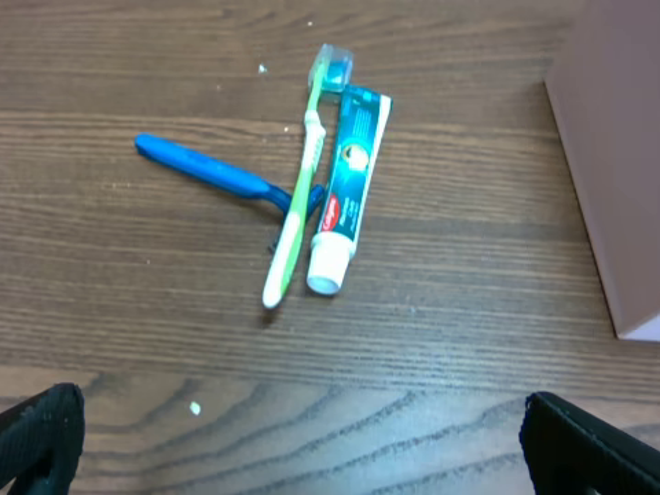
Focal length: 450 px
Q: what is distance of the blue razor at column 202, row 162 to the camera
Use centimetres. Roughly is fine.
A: 23 cm.
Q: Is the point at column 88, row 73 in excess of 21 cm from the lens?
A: Yep.
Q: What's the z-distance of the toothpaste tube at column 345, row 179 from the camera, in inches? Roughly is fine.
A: 9 in.
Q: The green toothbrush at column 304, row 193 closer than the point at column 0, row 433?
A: Nope.
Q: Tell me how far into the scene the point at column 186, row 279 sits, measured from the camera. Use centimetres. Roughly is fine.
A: 21 cm.
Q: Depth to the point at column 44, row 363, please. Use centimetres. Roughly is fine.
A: 19 cm.
